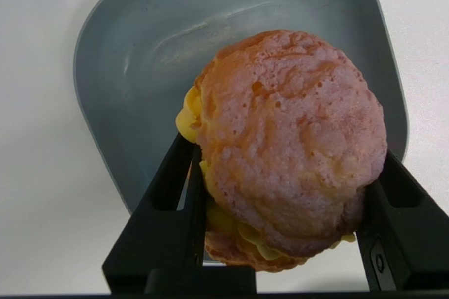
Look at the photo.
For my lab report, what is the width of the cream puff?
Maybe 2.3 inches.
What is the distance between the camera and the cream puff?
I'd say 3.6 inches.
